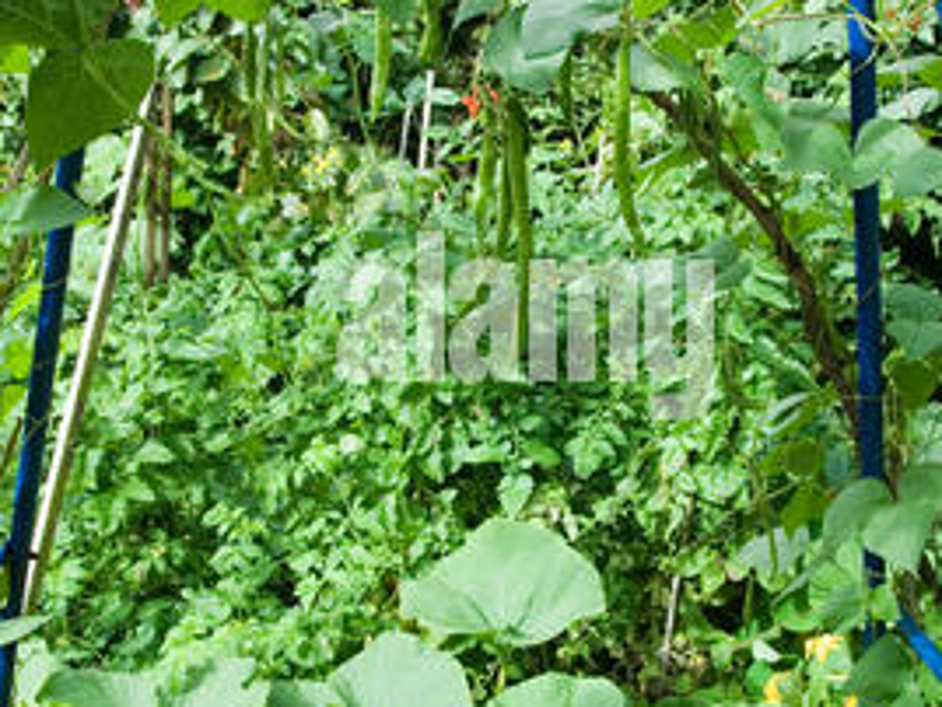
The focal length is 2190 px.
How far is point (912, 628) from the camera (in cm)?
243.1
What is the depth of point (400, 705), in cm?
292.3
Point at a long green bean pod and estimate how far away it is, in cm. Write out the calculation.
Position in the image: (520, 204)
Edge pixels: (513, 96), (523, 355)
Apparent span = √((523 − 513)² + (355 − 96)²) = 259 px
True span ≈ 27.1 cm
Distance = focal length × true span ÷ apparent span = 2190 × 27.1 ÷ 259 = 229.1 cm
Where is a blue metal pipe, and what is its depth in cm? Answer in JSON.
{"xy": [866, 222], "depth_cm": 247.4}
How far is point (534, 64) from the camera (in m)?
2.128
